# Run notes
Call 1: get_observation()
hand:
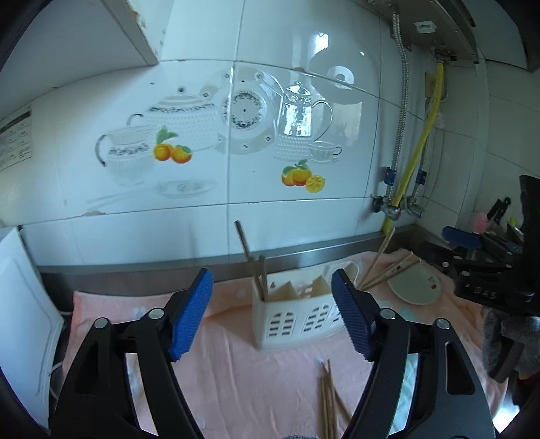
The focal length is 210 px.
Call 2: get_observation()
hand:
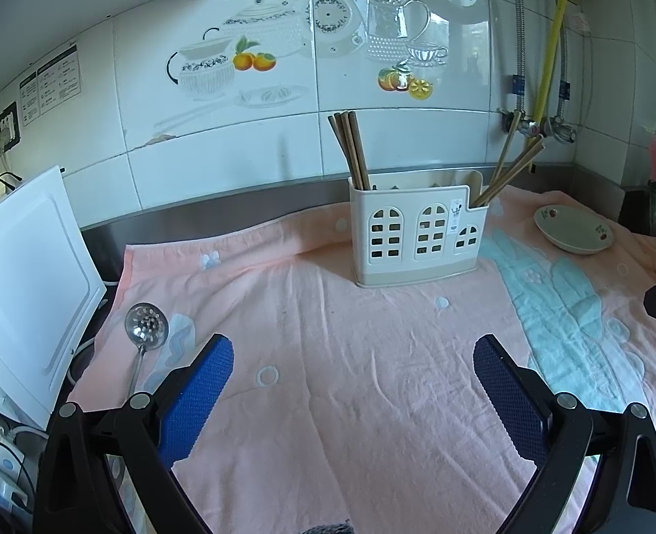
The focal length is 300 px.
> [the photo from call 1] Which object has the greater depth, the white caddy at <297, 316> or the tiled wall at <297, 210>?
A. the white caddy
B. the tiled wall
B.
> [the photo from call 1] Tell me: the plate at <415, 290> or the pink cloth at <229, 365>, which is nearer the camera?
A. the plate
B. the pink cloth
B.
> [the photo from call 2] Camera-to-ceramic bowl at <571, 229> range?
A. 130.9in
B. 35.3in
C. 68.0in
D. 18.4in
D.
